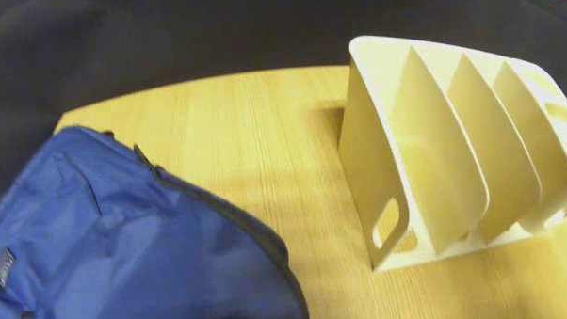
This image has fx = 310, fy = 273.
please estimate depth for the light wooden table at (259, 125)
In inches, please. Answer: 18.6 in.
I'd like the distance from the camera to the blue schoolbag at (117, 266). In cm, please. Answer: 23.1 cm.
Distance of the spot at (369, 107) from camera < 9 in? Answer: No.
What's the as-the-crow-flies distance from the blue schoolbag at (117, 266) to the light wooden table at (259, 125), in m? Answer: 0.317 m.
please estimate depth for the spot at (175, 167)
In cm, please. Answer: 41.9 cm.
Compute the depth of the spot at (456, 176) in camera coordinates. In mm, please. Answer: 260 mm.
